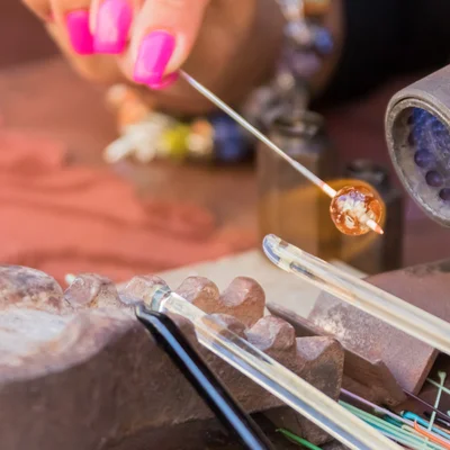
quick q: the molten glass bead @ 356,209 under 1 meter from the cam? (Y/N)
Y
quick q: the spot at pixel 208,233 under 1.8 meters from the cam? (Y/N)
Y
quick q: the spot at pixel 122,9 under 1 meter from the cam? (Y/N)
Y
quick q: the spot at pixel 60,254 under 0.4 meters from the cam? (Y/N)
N
quick q: the spot at pixel 144,370 under 0.2 meters from the cam? (Y/N)
N
